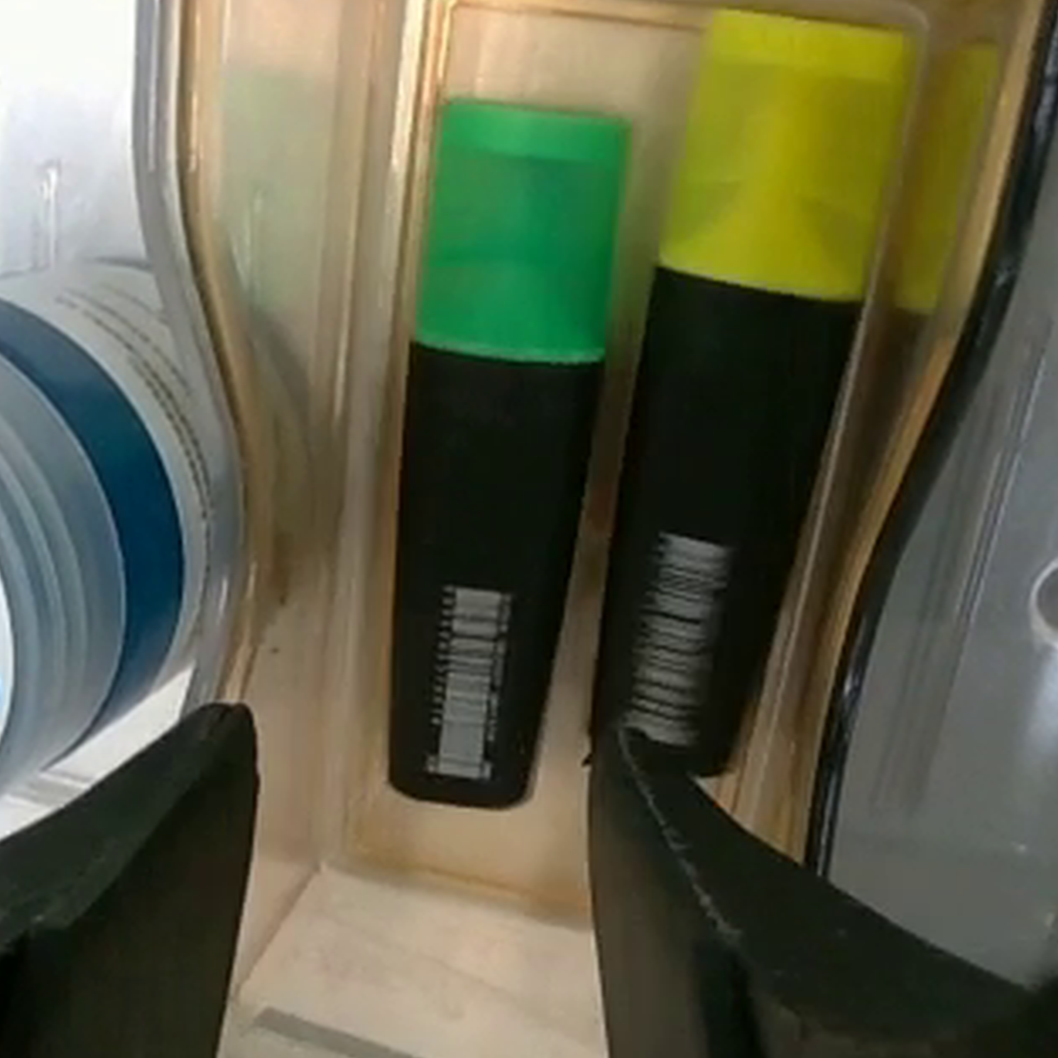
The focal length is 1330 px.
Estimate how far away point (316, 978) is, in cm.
22.3
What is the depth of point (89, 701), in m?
0.159
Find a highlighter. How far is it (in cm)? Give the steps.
Position in the image: (505, 380)
Edge pixels: (451, 804), (537, 110)
Span in the image = √((537 − 451)² + (804 − 110)²) = 699 px
Actual span ≈ 10.3 cm
Depth = focal length × actual span / span in the image = 1330 × 10.3 / 699 = 19.6 cm
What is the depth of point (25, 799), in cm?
24.7
